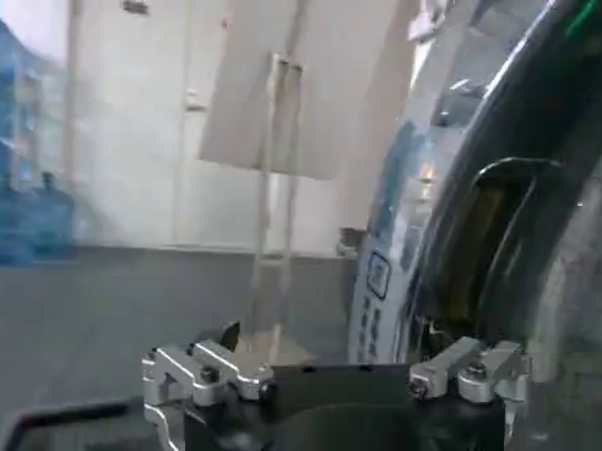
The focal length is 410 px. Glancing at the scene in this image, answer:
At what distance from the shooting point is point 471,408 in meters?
0.127

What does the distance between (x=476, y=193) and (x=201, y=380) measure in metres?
0.149

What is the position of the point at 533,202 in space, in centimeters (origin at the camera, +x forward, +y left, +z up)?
(19.5, -11.4, 1.1)

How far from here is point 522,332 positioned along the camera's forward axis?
203 mm

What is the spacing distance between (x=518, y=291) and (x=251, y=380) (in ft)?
0.484

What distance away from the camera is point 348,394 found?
132 mm

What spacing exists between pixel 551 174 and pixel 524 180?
0.014 meters

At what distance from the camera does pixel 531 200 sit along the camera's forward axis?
0.637 feet

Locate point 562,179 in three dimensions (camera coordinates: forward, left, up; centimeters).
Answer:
(19.3, -12.7, 2.2)

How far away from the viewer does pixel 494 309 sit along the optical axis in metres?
0.202

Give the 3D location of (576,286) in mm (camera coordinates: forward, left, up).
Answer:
(198, -139, -31)

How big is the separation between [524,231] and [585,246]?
0.032 metres

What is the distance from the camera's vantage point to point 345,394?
0.431ft

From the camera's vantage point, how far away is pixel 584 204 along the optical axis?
0.195 m

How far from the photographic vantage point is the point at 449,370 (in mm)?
137

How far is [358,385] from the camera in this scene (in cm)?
13.7
